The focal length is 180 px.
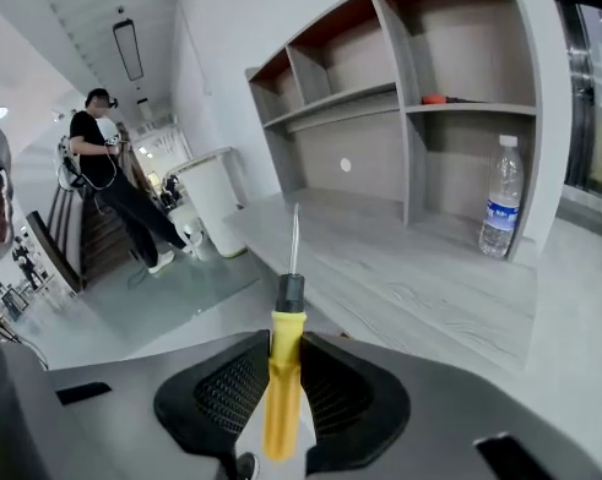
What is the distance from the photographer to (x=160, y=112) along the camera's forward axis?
260.8 centimetres

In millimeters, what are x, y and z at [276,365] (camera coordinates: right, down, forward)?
(-14, 76, 99)

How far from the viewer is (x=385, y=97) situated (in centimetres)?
39.8

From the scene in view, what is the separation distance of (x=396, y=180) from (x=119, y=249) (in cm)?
310.7

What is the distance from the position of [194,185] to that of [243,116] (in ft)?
1.836

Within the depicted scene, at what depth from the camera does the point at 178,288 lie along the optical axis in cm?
119.1

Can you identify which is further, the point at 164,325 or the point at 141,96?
the point at 141,96

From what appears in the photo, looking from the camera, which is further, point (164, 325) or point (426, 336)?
point (164, 325)

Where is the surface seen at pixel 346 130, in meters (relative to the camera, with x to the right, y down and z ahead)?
(0.157, -0.370, 0.568)

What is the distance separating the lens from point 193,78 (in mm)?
1347

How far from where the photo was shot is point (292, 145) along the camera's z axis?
80.8 centimetres

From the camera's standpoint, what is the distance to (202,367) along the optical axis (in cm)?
5.9

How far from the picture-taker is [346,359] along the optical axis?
7.4 centimetres

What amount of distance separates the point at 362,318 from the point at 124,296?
1.985 m

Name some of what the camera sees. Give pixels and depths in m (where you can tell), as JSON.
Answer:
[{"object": "water bottle", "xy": [499, 213]}, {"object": "grey bench", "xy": [418, 282], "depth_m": 0.294}]

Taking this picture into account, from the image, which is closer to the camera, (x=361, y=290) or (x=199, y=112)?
(x=361, y=290)

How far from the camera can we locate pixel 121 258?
1.875 metres

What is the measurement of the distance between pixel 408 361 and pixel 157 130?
4777 millimetres
